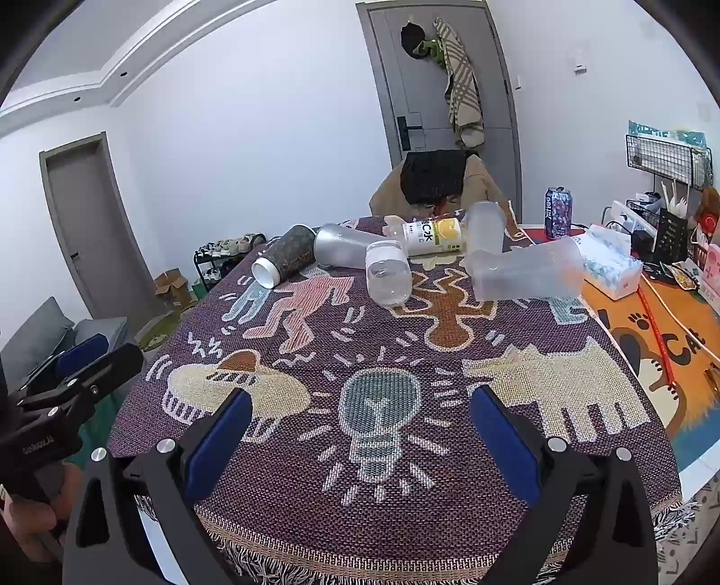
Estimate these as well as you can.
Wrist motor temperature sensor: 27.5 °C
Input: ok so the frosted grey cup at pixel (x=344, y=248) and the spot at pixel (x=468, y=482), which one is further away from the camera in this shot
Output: The frosted grey cup at pixel (x=344, y=248).
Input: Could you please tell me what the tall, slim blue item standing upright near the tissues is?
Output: It looks like a drink can.
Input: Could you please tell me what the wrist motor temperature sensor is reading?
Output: The wrist motor temperature sensor is reading 27.5 °C.
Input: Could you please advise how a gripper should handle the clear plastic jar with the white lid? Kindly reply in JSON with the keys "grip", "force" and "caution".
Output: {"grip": "close the jaws around the sides of the body", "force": "gentle to moderate", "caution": "avoid squeezing hard enough to dent the plastic, and keep the lid clear of the jaws"}
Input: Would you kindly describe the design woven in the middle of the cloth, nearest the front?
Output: It is a greyish-blue light bulb with pale dashes radiating around it.
